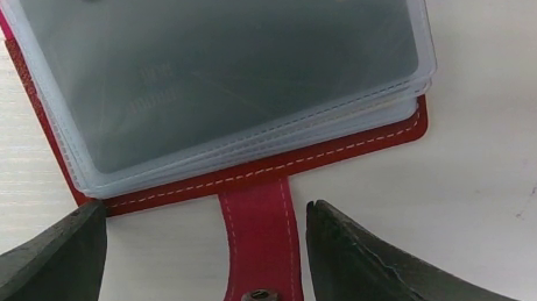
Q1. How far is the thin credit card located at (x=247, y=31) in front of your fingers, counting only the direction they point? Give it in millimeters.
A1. 15

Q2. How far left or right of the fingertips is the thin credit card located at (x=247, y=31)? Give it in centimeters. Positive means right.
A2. +1.1

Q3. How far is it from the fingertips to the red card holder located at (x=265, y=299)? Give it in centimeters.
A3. 3.5

